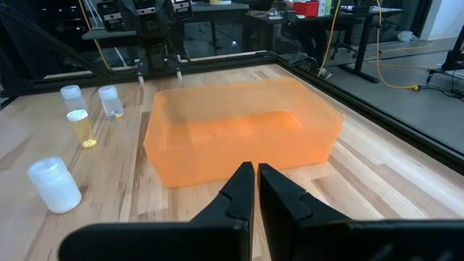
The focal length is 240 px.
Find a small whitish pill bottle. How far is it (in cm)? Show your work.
Position in the image: (51, 176)
Edge pixels: (40, 160), (70, 210)
Size in pixels = √((70 − 40)² + (210 − 160)²) = 58 px
Actual size ≈ 6.7 cm
Depth = focal length × actual size ÷ size in pixels = 240 × 6.7 ÷ 58 = 27.7 cm
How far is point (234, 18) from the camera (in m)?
1.250
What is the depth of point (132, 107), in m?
0.523
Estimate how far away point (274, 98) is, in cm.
45.7
